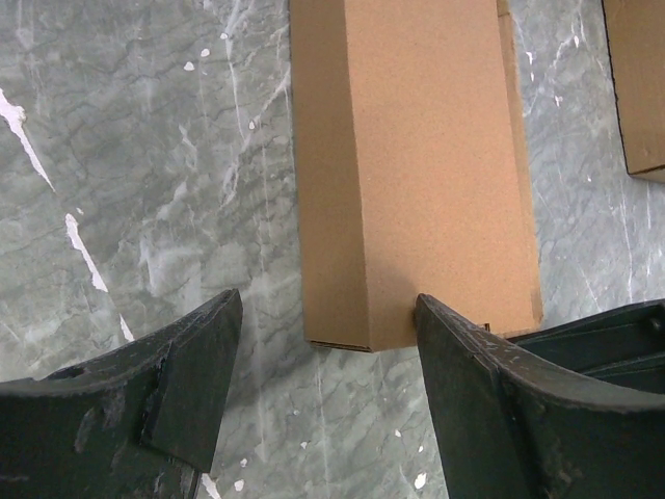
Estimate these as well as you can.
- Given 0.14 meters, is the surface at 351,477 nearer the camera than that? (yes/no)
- No.
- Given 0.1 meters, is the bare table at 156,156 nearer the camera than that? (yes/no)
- No.
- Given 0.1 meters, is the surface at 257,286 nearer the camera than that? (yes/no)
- No.
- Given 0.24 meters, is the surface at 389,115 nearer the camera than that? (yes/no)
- Yes.
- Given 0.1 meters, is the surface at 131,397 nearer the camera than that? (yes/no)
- Yes.
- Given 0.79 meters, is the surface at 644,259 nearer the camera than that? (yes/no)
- Yes.
